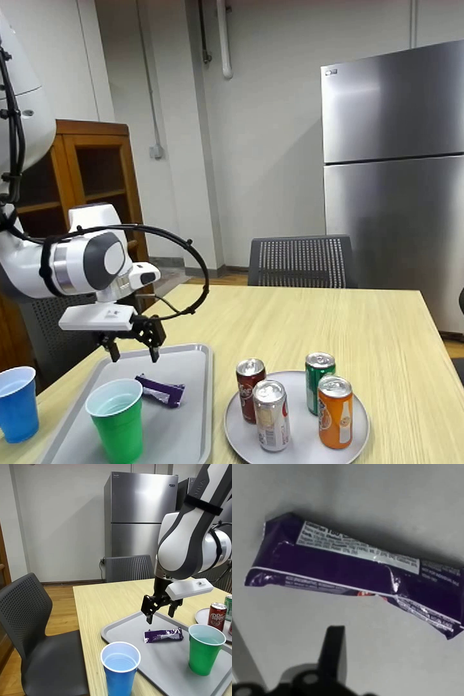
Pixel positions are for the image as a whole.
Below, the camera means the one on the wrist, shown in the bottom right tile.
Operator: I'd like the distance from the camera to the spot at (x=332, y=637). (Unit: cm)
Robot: About 14.5 centimetres
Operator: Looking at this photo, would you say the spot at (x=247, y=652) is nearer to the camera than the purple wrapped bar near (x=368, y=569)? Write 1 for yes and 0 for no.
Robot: 0
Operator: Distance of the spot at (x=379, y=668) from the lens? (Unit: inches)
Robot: About 10.9 inches
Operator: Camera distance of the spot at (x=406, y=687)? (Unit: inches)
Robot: About 11.1 inches
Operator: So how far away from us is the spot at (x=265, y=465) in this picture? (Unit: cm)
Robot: About 22.1 centimetres
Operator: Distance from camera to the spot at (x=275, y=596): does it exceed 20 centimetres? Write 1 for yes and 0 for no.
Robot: 1
